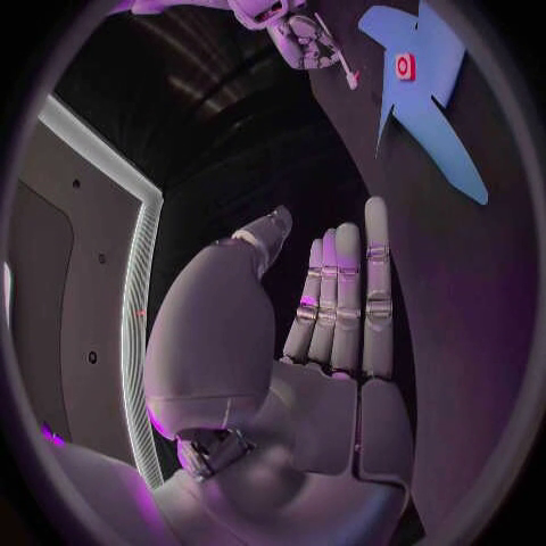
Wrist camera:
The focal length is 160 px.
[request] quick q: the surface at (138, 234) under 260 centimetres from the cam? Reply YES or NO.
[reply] YES.
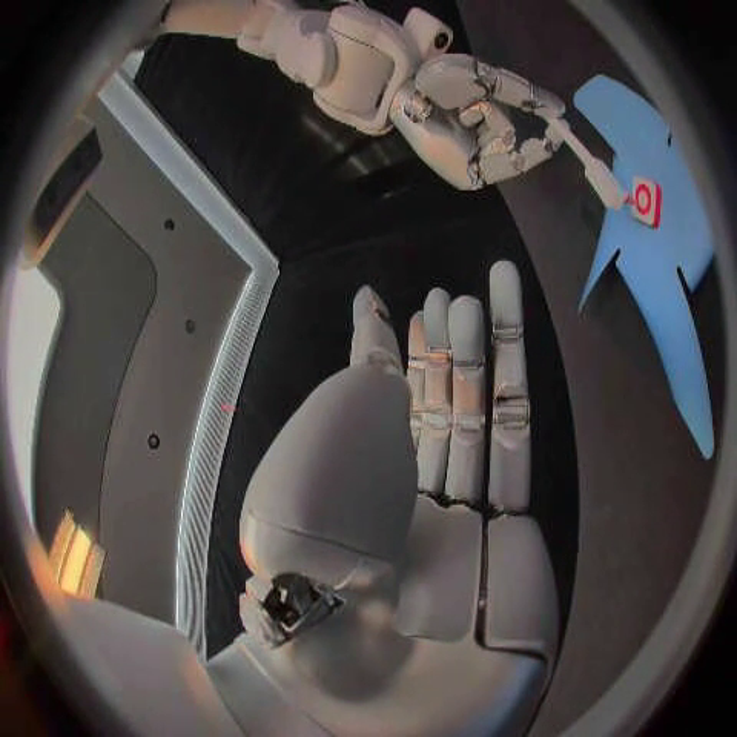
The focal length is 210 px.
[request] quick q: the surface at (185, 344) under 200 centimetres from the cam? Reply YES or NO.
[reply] YES.
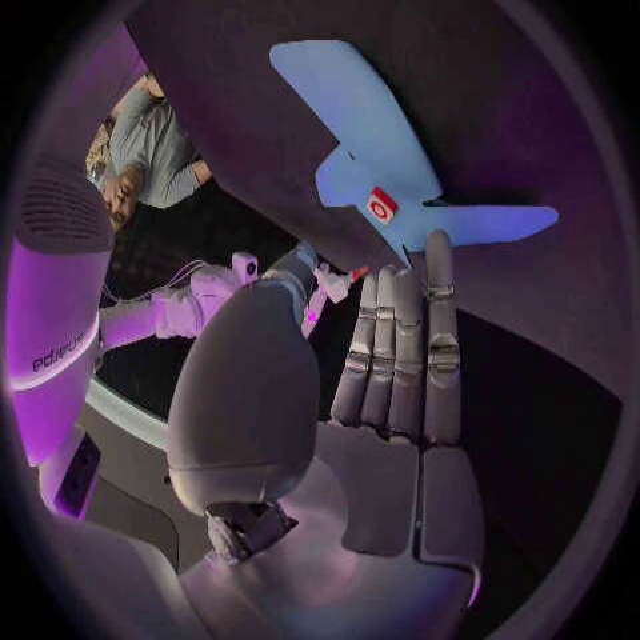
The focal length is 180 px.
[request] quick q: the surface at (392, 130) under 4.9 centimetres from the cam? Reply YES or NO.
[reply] NO.
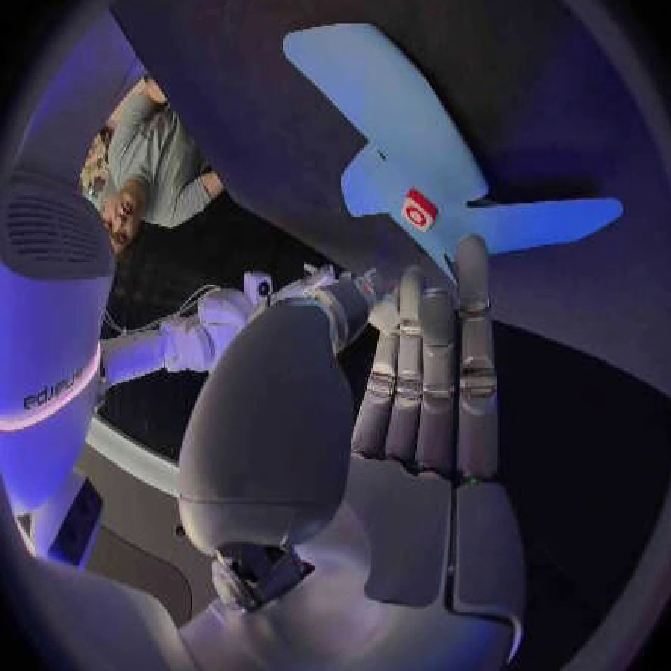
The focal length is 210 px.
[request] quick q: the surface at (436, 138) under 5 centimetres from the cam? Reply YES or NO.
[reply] NO.
